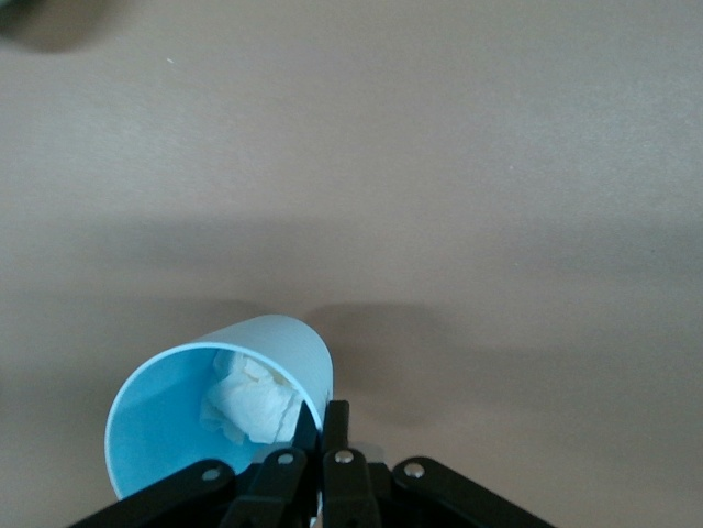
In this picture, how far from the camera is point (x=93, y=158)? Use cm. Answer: 25.6 cm
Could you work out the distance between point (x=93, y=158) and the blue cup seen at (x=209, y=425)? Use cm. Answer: 17.6 cm
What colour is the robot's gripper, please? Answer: The gripper is black.
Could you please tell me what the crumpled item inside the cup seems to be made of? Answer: It seems to be made of soft tissue paper or thin cloth.
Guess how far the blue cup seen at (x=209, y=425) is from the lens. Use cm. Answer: 19.9 cm
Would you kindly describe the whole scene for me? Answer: A light blue cup lies on its side on a plain, greyish-beige surface, with a crumpled white item inside it. A black gripper with metal screws reaches in from the bottom edge and is at the cup's rim. Soft shadows fall across the otherwise mostly empty surface, and a small part of something else shows in the top left corner.
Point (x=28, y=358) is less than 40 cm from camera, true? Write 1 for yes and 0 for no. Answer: 1
